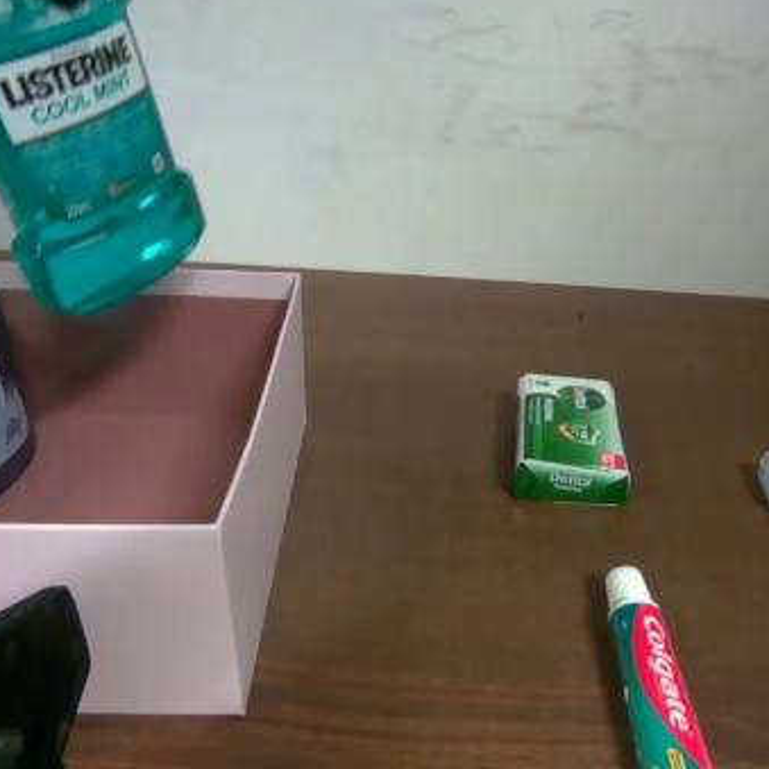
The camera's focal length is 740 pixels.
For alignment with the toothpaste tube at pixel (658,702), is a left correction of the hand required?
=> no
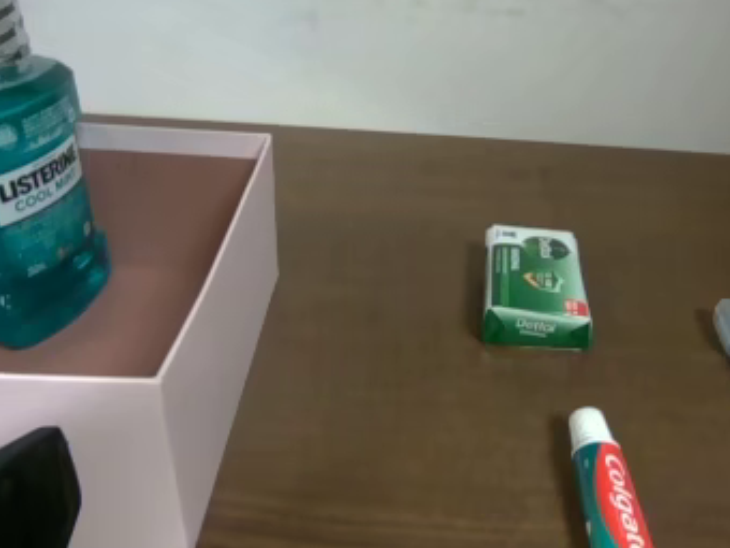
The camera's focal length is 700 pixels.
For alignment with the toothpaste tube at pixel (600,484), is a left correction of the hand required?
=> no
